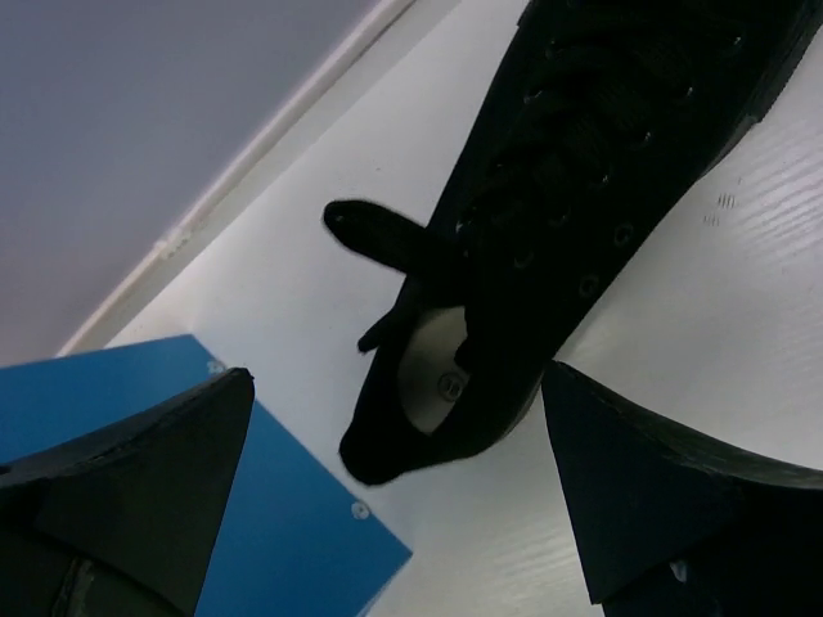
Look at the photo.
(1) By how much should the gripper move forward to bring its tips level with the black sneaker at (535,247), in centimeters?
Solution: Approx. 6 centimeters
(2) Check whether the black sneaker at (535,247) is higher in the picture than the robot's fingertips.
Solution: Yes
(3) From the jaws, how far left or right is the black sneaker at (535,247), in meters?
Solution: Right: 0.05 meters
